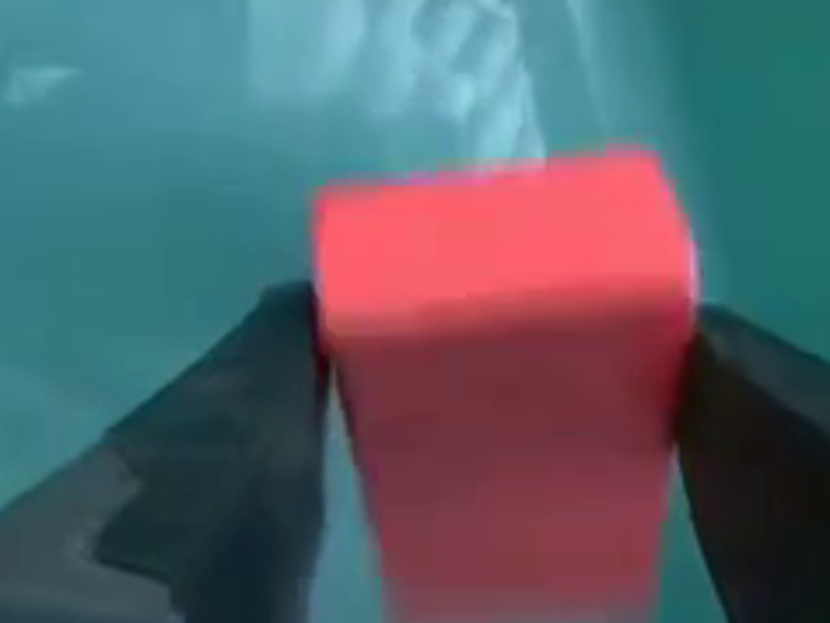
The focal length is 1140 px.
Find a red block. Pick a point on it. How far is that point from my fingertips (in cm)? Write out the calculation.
Where the fingertips would meet: pixel (507, 343), depth: about 10.9 cm
Red block: pixel (492, 337), depth: about 9.2 cm
Forward = object depth - fingertip depth = 9.2 - 10.9 = -1.7 cm
Right of the fingertips: about -0.3 cm
Down from the fingertips: about -0.3 cm
Straight-line distance = sqrt(forward^2 + right^2 + down^2) = sqrt((-1.7)^2 + (-0.3)^2 + (-0.3)^2) = 1.8 cm
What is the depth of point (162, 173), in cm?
16.0
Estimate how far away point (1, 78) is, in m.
0.155
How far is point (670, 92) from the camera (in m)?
0.174
